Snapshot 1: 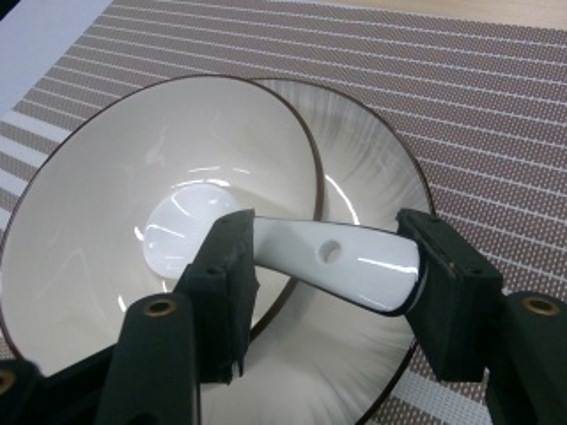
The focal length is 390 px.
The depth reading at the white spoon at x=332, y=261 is 7.7 centimetres.
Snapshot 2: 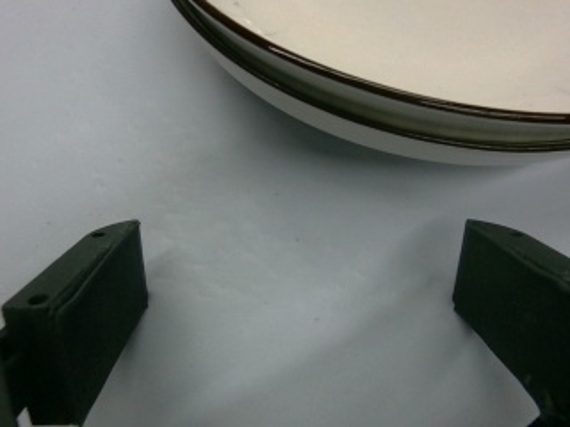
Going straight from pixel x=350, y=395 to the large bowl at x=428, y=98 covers 6.8 centimetres.
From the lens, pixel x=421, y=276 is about 10.5 centimetres away.
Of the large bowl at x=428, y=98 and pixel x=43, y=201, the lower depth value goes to the large bowl at x=428, y=98.
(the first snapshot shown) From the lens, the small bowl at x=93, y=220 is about 16.0 centimetres away.
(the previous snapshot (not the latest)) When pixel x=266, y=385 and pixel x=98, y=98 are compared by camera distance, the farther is pixel x=98, y=98.
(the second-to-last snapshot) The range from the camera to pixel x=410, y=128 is 20.2 centimetres.
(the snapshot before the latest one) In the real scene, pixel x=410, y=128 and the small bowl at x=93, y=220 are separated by 15.9 centimetres, point to point.
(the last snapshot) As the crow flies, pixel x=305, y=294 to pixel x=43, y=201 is 8.0 centimetres.
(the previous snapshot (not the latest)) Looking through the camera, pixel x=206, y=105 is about 15.5 centimetres away.
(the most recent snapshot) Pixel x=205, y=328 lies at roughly 9.6 centimetres from the camera.
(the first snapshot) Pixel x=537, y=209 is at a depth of 16.5 centimetres.
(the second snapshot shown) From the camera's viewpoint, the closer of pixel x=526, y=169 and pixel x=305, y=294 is pixel x=305, y=294.
